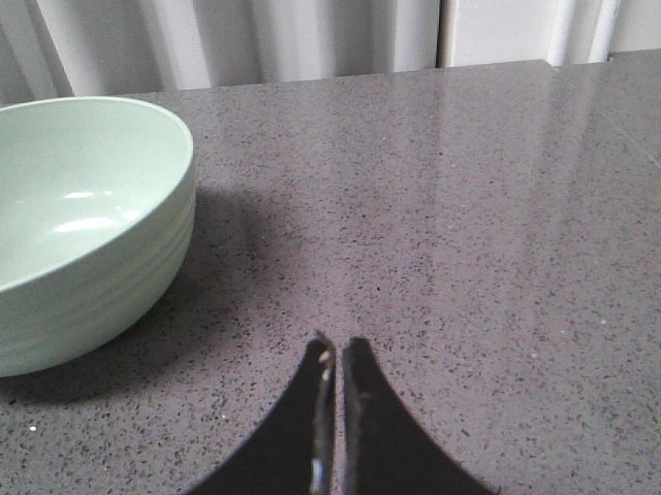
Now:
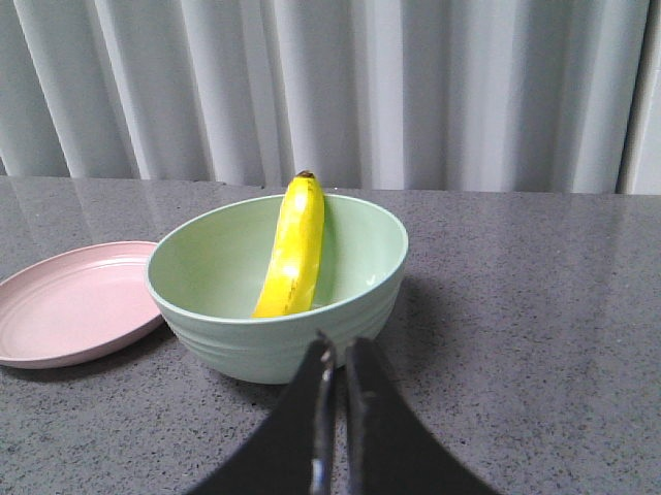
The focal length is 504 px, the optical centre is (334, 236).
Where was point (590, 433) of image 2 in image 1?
[429, 339]
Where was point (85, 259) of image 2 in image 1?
out of view
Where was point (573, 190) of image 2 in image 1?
[394, 69]
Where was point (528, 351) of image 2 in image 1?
[359, 256]
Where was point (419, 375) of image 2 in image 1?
[237, 313]
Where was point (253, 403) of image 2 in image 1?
[11, 402]
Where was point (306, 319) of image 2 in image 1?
[28, 284]
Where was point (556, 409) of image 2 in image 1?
[392, 319]
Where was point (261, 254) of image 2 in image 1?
[4, 193]
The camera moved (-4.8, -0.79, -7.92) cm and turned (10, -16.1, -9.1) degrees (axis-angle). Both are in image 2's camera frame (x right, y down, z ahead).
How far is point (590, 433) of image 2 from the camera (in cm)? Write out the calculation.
Same point in image 1: (429, 339)
Lens distortion: small
Corrected for the turn = (429, 339) rotated by (-10, 16.1, 9.1) degrees = (570, 480)
Disparity in y = 480 - 433 = 47 px
Pixels from centre = 480 - 236 = 244 px
Depth = (focal length * move down - pixels from centre * move ahead) / disparity = (504 * (-0.79) - 244 * (-7.92)) / 47 = (-398.16 - (-1932.48)) / 47 = 1534.32 / 47 = 32.6 cm
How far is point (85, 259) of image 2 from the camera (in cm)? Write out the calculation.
Same point in image 1: out of view, so can't triangulate
Depth by eye ≈ 56.3 cm
